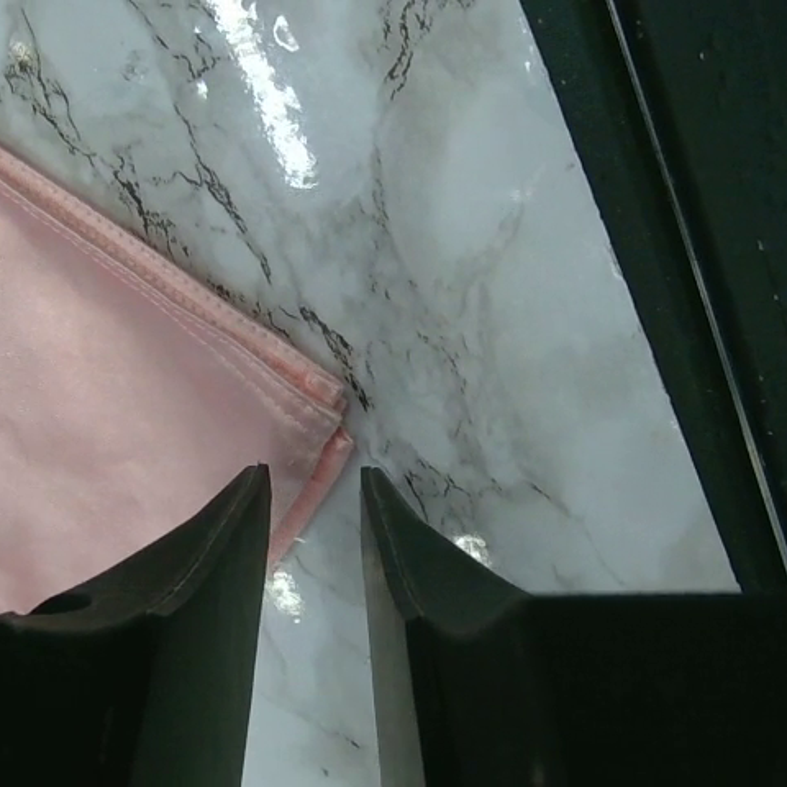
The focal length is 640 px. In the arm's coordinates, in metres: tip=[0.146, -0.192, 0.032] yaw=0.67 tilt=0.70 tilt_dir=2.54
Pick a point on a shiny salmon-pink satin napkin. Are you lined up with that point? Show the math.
Shiny salmon-pink satin napkin: at (22, 328)
Spot straight below the gripper: (329, 460)
Gap right in the image ≈ -0.087 m
Gap up in the image ≈ 0.033 m
Image right, in the arm's axes = (cos(yaw), sin(yaw)) = (cos(0.67), sin(0.67)) = (0.784, 0.621)
Image up, in the arm's axes = (-sin(yaw), cos(yaw)) = (-0.621, 0.784)
Move = gap right · image right + gap up · image up = -0.087 · (0.784, 0.621) + 0.033 · (-0.621, 0.784) = (-0.089, -0.028) m
New position = tip + move = (0.146, -0.192) + (-0.089, -0.028) = (0.057, -0.220) m
Length of the move = √((-0.089)² + (-0.028)²) = 0.093 m
Lined up (within 0.02 m)? 0.093 ≥ 0.02, so no
